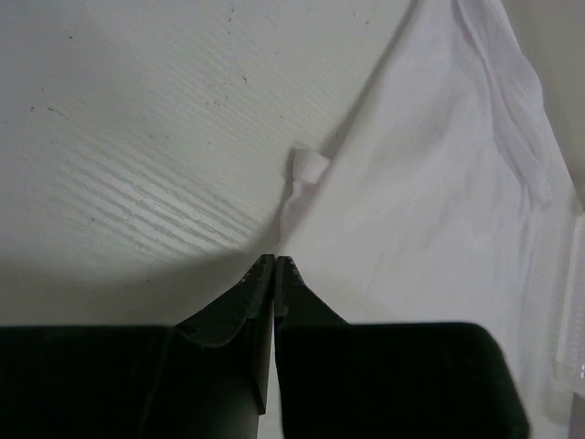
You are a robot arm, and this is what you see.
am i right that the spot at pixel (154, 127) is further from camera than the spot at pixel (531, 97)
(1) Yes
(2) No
2
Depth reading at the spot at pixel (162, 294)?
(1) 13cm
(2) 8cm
1
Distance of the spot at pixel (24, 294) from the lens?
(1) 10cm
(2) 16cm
1
